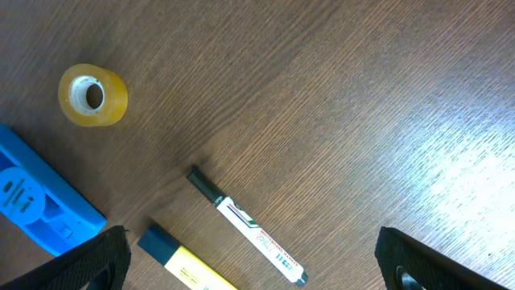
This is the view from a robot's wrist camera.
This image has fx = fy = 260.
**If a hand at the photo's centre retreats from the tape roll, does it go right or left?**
right

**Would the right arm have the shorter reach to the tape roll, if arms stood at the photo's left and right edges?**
no

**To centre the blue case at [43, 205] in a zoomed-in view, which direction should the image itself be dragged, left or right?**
right

